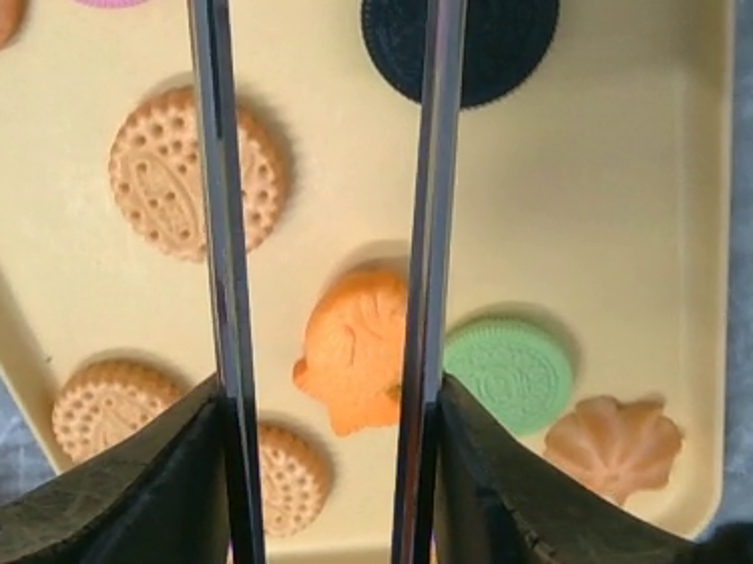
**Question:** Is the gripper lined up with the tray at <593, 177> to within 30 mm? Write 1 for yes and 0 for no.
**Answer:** 0

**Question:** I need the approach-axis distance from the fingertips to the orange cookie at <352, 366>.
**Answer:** 51 mm

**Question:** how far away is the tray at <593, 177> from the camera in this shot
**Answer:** 210 mm

